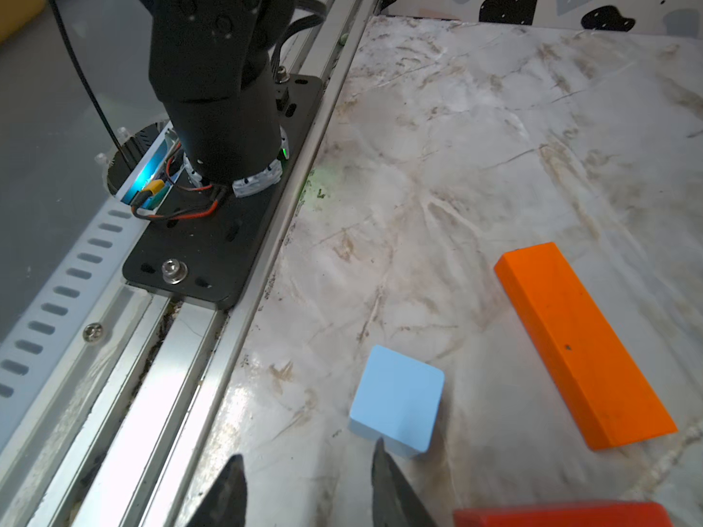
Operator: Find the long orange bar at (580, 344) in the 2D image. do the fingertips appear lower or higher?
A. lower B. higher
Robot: A
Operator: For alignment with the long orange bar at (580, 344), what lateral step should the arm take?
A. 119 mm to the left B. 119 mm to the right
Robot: B
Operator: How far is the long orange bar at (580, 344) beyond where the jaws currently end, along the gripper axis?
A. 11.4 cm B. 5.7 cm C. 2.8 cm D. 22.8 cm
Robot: B
